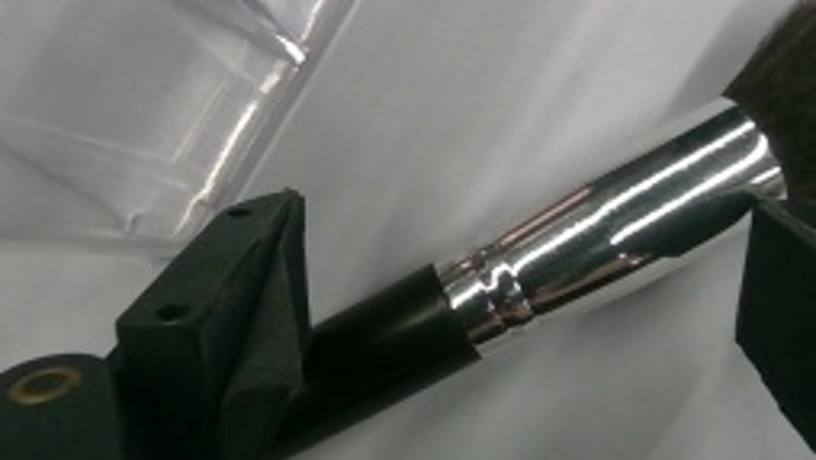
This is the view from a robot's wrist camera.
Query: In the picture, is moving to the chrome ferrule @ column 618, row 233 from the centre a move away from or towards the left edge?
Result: Away from.
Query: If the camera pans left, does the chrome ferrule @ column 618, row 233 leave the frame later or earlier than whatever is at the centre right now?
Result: Earlier.
